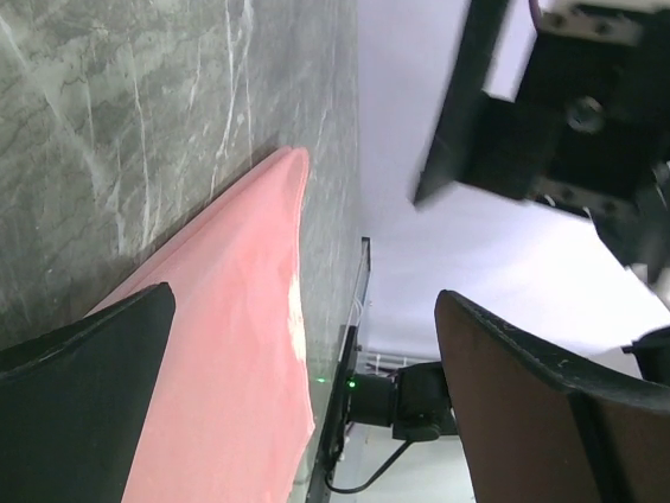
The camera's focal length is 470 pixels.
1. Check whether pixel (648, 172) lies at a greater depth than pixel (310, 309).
No
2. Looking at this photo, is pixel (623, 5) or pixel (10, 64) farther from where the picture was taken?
Pixel (623, 5)
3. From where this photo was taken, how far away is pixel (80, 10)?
0.118 metres
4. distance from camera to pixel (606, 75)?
0.219 metres
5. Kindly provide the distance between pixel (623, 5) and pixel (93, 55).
0.226 metres
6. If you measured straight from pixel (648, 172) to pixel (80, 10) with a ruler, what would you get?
0.238 metres
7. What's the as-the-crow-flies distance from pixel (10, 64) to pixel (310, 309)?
0.330 metres
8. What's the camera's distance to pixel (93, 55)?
0.124 metres
